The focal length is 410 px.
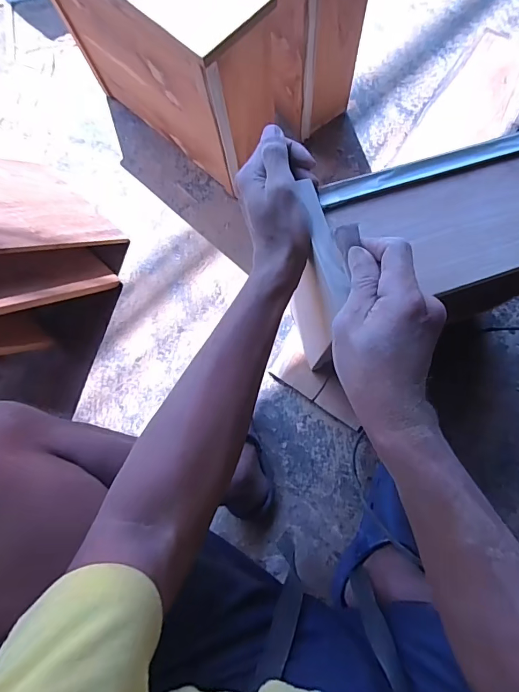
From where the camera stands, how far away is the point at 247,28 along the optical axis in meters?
0.491

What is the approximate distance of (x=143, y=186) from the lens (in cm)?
83.7

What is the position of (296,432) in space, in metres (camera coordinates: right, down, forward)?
(0.070, 0.150, 0.759)

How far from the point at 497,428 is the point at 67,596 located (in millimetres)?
710

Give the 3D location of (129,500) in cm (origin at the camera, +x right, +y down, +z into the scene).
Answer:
(-9.5, 11.2, 33.2)

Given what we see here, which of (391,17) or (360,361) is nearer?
(360,361)

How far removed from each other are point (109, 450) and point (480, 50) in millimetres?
1067

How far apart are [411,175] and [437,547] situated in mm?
316

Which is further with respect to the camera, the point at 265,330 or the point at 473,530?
the point at 265,330

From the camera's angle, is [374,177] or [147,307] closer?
[374,177]

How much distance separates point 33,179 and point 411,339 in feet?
2.583

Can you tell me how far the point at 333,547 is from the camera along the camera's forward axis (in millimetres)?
724

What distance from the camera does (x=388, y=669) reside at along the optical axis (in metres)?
0.419

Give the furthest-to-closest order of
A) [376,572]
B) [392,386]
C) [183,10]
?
[376,572]
[183,10]
[392,386]

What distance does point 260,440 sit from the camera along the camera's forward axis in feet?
2.477

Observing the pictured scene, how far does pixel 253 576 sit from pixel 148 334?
46.4cm

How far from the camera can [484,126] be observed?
78.9 centimetres

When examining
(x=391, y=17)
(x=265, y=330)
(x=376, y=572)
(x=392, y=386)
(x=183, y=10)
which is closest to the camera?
(x=392, y=386)

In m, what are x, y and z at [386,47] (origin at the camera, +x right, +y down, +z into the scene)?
(0.290, -0.686, 0.853)

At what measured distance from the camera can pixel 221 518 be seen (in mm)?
752

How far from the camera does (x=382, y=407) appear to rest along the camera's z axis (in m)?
0.284

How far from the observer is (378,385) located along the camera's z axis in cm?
28.0

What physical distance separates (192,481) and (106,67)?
0.808 meters
